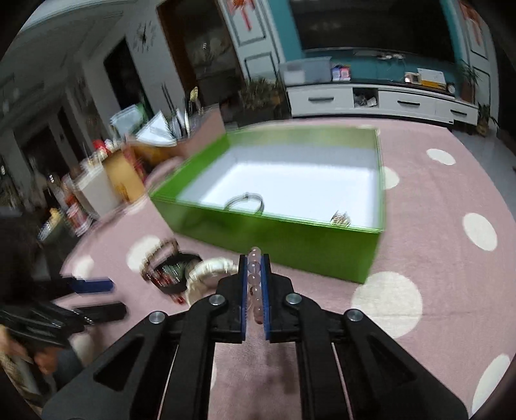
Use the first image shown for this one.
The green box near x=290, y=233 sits 15.5 cm from the camera.
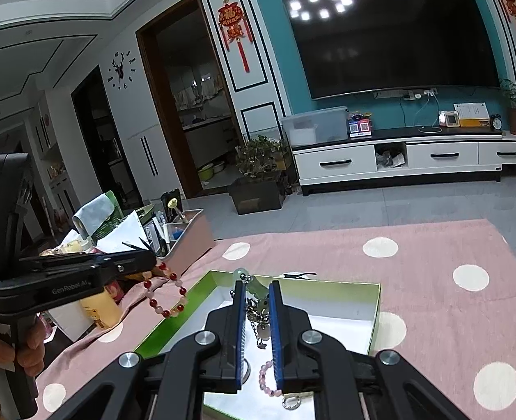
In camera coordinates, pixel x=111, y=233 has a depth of 61.9 cm.
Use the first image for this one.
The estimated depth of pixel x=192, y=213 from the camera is 21.1 cm.
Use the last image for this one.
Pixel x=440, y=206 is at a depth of 127.7 cm.
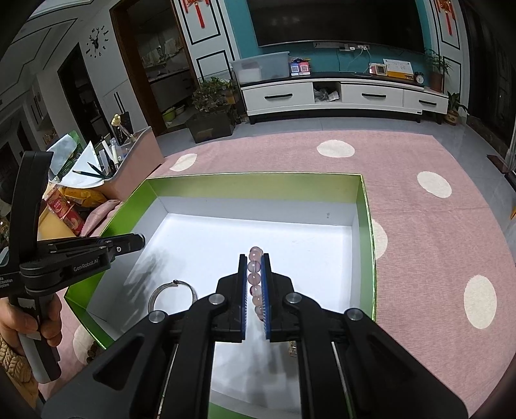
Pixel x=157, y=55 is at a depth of 266.8 cm.
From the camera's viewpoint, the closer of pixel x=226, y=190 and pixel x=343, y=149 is pixel x=226, y=190.
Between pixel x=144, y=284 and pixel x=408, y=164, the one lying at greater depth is pixel x=408, y=164.
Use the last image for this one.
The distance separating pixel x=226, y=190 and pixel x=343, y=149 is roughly 24.3 cm.
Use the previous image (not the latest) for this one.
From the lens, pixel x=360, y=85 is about 166.0 cm away.
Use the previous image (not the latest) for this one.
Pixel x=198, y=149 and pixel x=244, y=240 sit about 291.3 cm from each other.
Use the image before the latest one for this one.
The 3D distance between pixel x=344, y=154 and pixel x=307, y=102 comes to 58.2 cm.
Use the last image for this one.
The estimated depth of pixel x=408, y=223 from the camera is 19.1 cm.
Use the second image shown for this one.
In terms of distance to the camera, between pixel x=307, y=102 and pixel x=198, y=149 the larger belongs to pixel x=198, y=149.
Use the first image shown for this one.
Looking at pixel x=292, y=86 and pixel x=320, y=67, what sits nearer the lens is pixel x=320, y=67.
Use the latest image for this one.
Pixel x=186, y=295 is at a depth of 19.1 cm.
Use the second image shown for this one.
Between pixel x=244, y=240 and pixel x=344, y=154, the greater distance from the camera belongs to pixel x=344, y=154.
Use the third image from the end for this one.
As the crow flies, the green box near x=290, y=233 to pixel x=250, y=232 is 4.1 cm.
